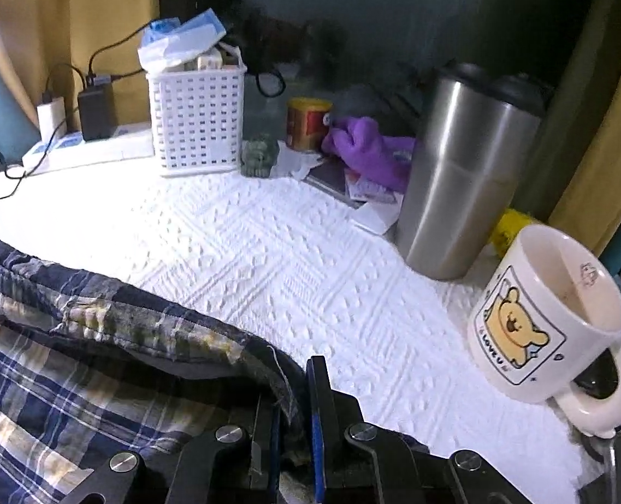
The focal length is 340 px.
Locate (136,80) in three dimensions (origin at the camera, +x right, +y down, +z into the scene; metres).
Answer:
(-0.207, -0.215, 0.332)

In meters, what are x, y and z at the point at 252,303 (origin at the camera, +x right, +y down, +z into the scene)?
(-0.038, 0.033, 0.217)

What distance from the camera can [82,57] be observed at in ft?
0.968

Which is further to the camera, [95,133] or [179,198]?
[95,133]

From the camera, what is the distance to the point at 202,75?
10.93 inches

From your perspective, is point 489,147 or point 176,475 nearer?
point 176,475

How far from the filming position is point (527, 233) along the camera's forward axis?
187 mm

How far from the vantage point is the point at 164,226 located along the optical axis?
0.268 metres

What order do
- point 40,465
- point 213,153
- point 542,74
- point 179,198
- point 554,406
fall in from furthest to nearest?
point 542,74 → point 213,153 → point 179,198 → point 554,406 → point 40,465

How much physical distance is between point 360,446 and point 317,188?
29.4 centimetres

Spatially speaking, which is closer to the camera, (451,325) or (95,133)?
(451,325)

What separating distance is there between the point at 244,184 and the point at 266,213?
5.6 centimetres

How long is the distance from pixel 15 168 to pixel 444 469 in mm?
553

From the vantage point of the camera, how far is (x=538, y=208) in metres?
0.476

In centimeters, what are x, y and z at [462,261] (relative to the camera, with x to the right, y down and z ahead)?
(12.0, 0.6, 24.7)

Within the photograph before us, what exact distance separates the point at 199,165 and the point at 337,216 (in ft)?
0.517

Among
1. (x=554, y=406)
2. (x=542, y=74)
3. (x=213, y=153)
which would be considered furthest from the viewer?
(x=542, y=74)

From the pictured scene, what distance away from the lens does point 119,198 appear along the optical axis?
295mm

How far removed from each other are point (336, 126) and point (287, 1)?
0.187 metres

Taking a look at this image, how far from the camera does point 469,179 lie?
0.672 feet

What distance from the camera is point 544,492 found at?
12.6 cm

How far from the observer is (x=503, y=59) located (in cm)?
39.9

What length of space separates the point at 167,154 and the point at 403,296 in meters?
0.268
